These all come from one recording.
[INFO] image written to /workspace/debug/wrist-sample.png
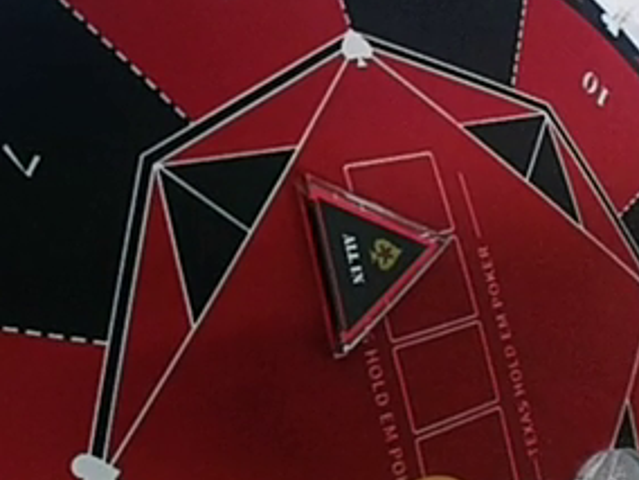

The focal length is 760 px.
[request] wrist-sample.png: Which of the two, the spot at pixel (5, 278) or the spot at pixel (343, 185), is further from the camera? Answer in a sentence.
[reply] Of the pair the spot at pixel (5, 278) and the spot at pixel (343, 185), the one farther out is the spot at pixel (343, 185).
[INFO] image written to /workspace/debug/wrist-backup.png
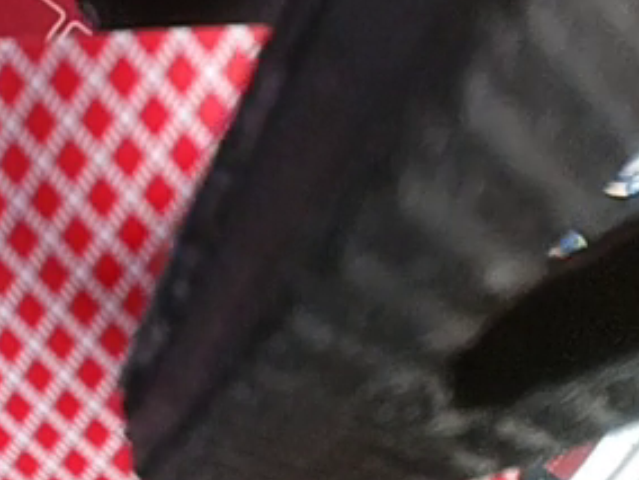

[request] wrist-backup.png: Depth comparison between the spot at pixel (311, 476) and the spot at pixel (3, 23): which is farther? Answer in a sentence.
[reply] Of the two, the spot at pixel (311, 476) and the spot at pixel (3, 23), the farther is the spot at pixel (3, 23).
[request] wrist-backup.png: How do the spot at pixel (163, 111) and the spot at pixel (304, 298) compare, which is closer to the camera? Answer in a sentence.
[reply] Comparing how far the spot at pixel (163, 111) and the spot at pixel (304, 298) are from the camera, the nearer is the spot at pixel (304, 298).
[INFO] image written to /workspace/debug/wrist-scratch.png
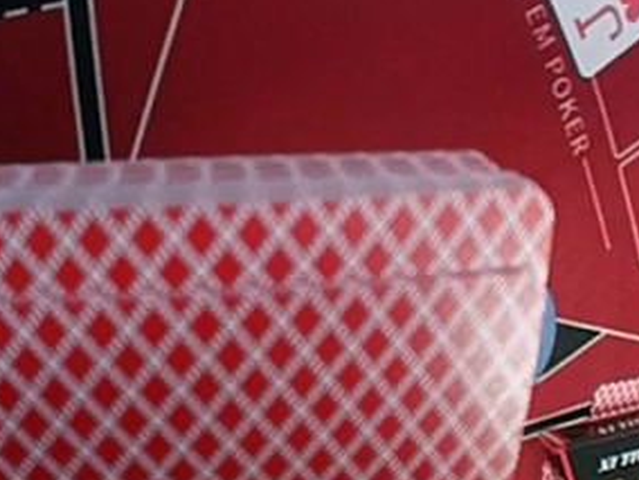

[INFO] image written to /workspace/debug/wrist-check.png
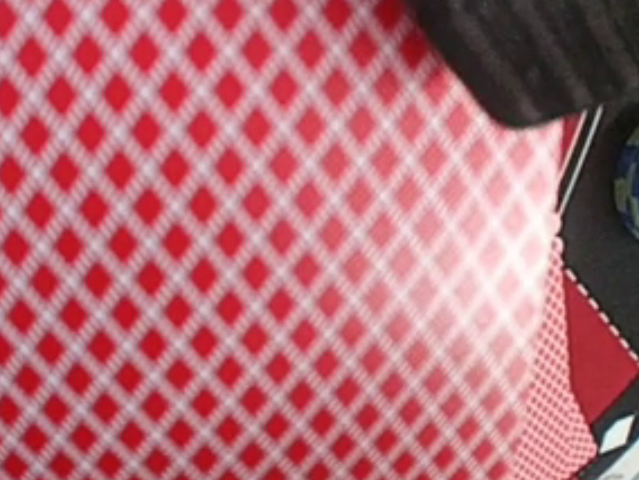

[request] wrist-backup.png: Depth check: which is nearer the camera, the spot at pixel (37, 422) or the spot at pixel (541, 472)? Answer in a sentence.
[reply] Comparing the spot at pixel (37, 422) and the spot at pixel (541, 472), the smaller distance from the camera belongs to the spot at pixel (37, 422).
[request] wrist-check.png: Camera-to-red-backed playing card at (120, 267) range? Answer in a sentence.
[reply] The camera's distance to the red-backed playing card at (120, 267) comes out to 5.3cm.
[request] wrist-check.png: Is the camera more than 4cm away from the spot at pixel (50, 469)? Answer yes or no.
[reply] yes
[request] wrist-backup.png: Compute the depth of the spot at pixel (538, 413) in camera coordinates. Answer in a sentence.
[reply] From where the picture was taken, the spot at pixel (538, 413) is about 4.0cm away.
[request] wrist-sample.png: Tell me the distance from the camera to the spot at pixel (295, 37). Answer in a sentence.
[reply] The z-distance from the camera to the spot at pixel (295, 37) is 31.0cm.
